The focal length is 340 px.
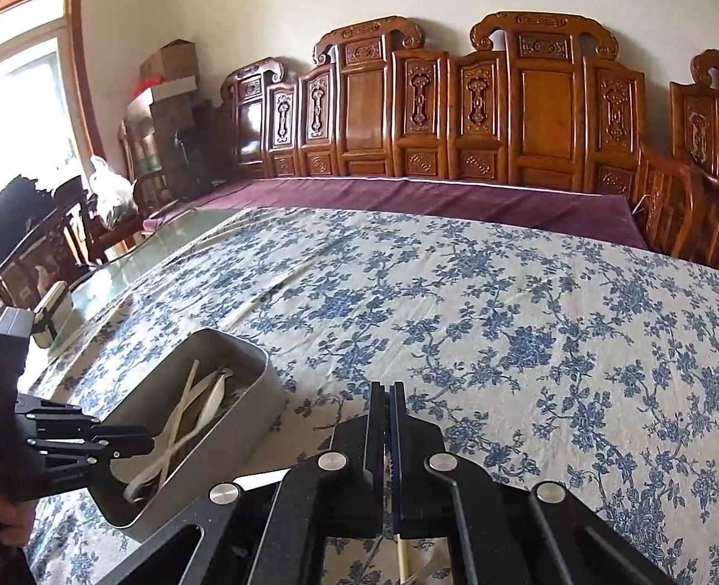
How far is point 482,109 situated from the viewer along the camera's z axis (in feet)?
3.34

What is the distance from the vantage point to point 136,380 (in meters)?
0.37

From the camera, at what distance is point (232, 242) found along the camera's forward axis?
67.6 centimetres

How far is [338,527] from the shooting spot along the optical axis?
0.06 m

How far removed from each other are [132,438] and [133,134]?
80.48 inches

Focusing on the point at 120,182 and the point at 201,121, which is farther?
the point at 201,121

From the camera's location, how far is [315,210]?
0.72m

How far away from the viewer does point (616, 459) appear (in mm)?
190

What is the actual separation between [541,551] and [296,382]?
0.993 ft

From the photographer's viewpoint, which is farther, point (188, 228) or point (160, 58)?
point (160, 58)

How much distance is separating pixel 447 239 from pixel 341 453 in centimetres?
48.5

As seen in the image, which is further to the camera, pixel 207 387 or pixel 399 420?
pixel 207 387

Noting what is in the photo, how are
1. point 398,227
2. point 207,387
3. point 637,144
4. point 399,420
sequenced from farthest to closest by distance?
1. point 637,144
2. point 398,227
3. point 207,387
4. point 399,420

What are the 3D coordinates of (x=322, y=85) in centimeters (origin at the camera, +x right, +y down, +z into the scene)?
(-17.7, -91.6, 132.0)

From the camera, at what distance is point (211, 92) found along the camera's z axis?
1717 mm

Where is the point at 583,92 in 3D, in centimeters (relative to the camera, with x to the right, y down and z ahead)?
(70.2, -66.4, 79.7)

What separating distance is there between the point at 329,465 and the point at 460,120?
4.091ft

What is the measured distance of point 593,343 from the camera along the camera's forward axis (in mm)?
296

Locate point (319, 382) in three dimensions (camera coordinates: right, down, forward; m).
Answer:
(-0.039, 0.087, 0.324)

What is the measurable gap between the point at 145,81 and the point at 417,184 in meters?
1.83

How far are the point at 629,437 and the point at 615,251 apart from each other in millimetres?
345

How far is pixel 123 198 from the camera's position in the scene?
1.57 metres

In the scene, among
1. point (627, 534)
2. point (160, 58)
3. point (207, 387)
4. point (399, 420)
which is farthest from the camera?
point (160, 58)
